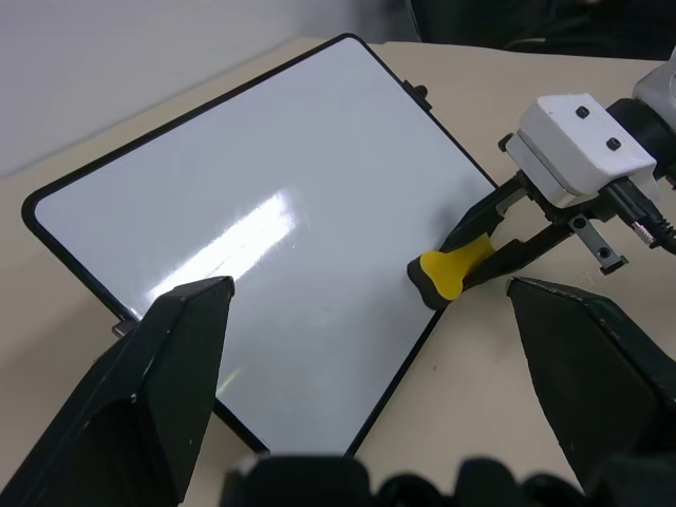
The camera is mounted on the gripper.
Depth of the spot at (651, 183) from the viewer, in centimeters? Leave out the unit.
19.3
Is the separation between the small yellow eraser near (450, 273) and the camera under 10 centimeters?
No.
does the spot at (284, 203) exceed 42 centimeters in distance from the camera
No.
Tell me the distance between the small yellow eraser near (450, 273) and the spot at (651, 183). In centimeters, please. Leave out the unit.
11.2
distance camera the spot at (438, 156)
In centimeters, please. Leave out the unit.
33.4
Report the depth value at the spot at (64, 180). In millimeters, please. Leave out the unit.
192
